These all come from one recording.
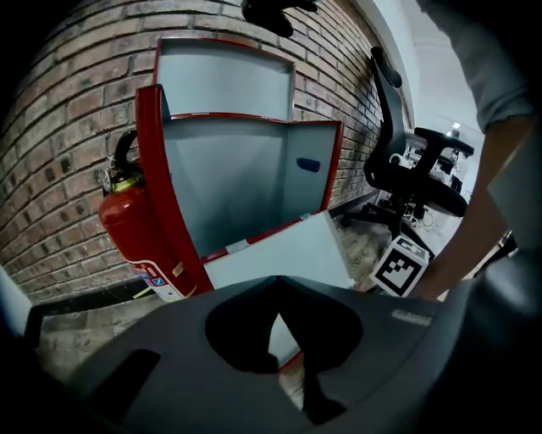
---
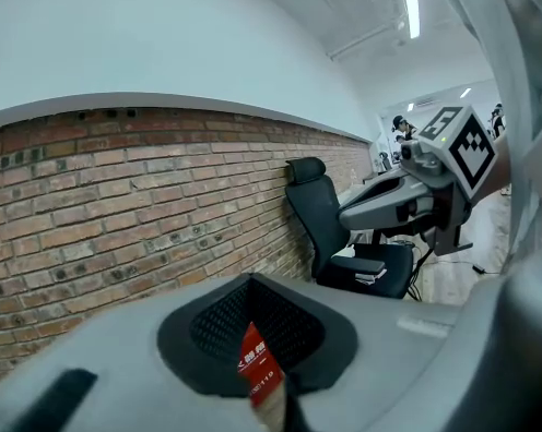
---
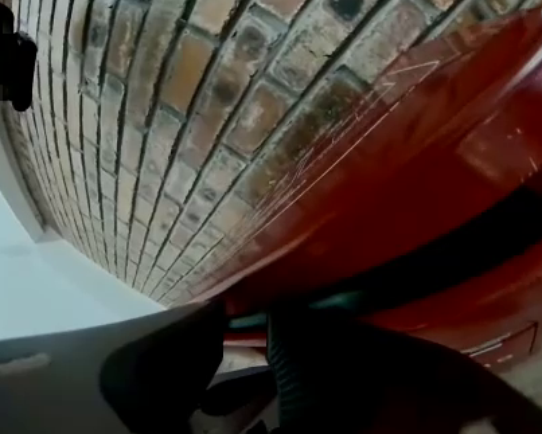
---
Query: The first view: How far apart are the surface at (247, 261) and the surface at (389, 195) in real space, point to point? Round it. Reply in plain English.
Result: Around 163 cm, point to point.
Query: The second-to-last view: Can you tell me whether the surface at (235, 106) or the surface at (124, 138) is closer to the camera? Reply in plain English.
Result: The surface at (124, 138) is nearer.
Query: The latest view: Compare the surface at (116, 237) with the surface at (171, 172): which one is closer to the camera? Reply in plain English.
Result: The surface at (171, 172), by the look of it.
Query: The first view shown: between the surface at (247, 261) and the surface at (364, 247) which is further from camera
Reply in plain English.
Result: My answer is the surface at (364, 247).
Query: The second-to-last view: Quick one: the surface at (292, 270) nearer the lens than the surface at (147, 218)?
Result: nope
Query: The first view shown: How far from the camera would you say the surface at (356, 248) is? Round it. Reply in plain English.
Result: Estimated at 62 cm.
